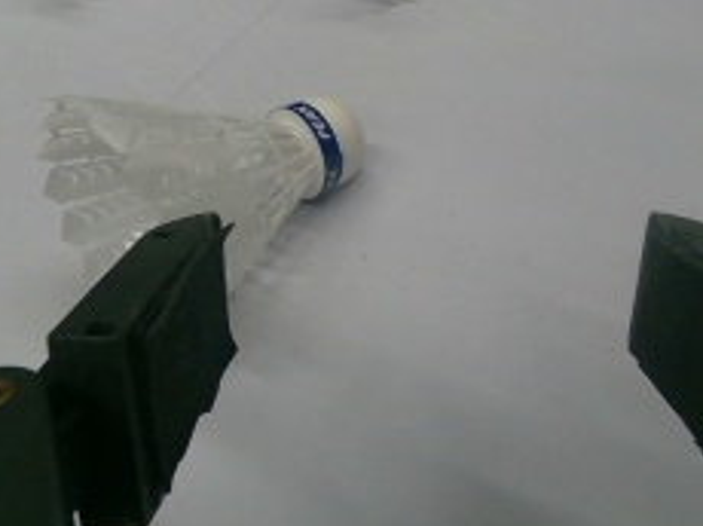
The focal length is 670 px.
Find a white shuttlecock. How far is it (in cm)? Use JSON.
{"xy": [157, 163], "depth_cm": 13.7}
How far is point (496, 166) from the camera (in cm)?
18.9
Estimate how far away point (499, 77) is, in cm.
21.9
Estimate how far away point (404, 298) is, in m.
0.16
